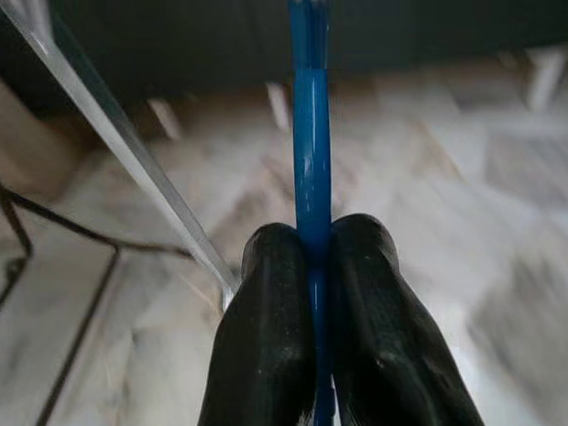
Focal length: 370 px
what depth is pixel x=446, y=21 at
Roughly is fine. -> 832 mm
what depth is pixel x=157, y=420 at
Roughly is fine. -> 741 mm
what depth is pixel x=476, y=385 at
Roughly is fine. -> 666 mm
